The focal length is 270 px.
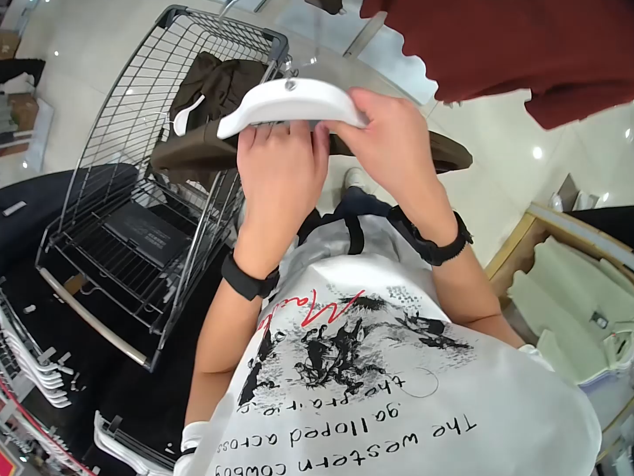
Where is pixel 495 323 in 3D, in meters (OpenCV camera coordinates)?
(0.210, 0.097, 0.252)

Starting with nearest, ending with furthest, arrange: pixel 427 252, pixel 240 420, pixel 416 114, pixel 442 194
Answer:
pixel 240 420 → pixel 416 114 → pixel 442 194 → pixel 427 252

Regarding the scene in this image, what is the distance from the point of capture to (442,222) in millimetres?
241

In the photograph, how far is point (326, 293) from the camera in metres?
0.31

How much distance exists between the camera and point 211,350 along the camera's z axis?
0.29 m

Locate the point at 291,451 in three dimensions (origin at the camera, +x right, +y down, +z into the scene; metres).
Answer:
(-0.017, 0.150, 0.145)

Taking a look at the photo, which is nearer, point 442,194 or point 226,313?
point 442,194

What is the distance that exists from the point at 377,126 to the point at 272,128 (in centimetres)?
11.7

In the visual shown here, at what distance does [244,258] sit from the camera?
259 millimetres

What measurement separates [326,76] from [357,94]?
106.8 cm

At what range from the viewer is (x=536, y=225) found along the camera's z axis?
1.17 meters

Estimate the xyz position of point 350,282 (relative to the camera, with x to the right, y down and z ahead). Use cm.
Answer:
(4.0, 5.3, 32.0)

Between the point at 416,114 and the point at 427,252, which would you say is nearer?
the point at 416,114

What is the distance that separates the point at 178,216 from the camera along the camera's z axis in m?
0.83

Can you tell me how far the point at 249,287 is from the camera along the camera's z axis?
26.2 centimetres

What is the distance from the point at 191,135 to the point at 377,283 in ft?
0.90

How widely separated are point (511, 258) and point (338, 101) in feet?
5.22

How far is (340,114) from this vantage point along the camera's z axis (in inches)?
8.10

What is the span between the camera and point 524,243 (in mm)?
1235

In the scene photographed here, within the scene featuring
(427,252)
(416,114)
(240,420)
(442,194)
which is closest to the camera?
(240,420)

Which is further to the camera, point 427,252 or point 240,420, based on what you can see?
point 427,252

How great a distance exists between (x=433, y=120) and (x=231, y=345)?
54.94 inches

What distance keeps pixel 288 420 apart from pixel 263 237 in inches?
6.45
